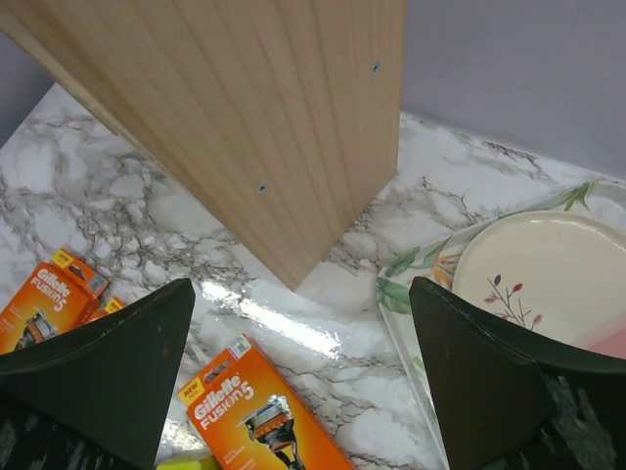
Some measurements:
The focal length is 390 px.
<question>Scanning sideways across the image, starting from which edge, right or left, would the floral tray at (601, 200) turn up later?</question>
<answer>left</answer>
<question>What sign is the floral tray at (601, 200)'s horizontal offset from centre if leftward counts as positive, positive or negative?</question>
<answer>negative</answer>
